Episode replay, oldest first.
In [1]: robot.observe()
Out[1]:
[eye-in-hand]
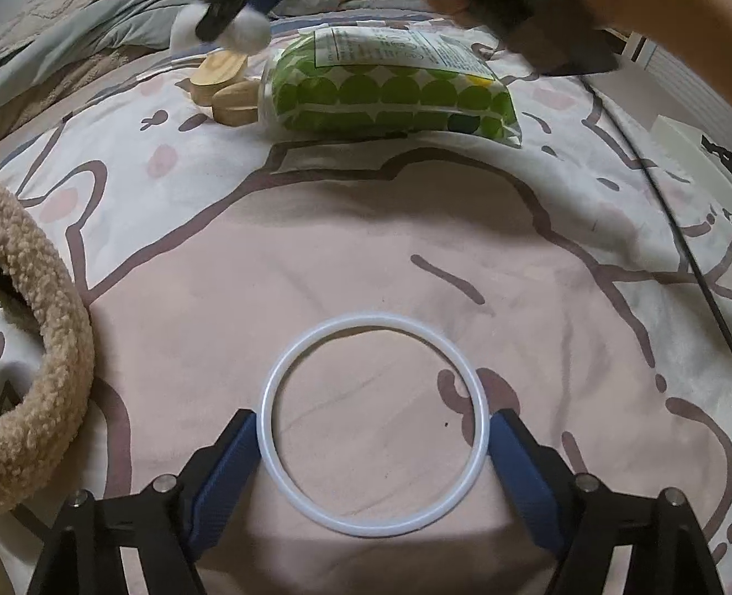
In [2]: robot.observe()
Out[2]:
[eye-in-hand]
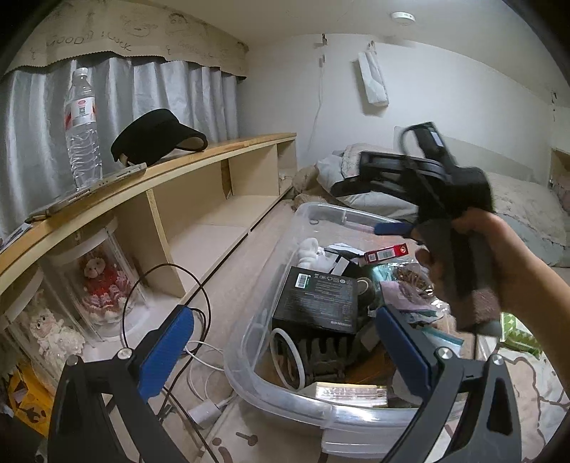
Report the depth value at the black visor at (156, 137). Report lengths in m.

0.340 m

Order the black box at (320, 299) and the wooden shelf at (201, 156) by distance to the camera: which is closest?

The black box

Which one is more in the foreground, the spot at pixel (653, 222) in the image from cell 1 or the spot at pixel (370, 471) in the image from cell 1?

The spot at pixel (370, 471) in the image from cell 1

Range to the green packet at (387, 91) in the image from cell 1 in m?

0.185 m

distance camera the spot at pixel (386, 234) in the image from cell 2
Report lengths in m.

0.275 m

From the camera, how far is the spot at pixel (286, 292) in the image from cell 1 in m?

0.142 m

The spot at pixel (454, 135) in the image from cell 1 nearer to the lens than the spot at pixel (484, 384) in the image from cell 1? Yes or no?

No

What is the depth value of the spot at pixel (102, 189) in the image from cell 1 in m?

0.182 m

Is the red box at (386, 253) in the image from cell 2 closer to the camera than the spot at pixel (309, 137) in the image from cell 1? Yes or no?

No

